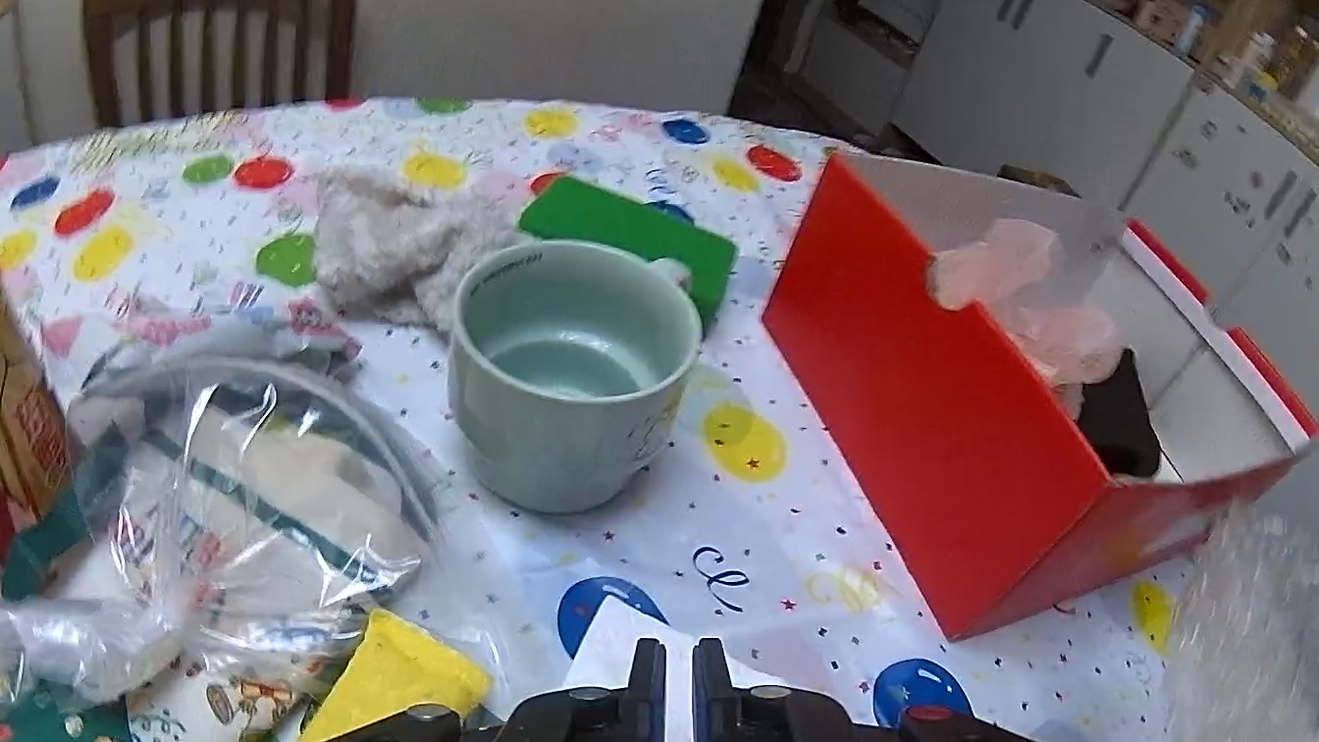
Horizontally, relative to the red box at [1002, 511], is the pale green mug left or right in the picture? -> left
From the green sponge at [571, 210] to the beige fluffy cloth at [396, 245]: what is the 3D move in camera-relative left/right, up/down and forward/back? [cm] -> left by 6.9 cm, down by 3.2 cm and back by 5.5 cm
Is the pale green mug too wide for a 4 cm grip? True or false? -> true
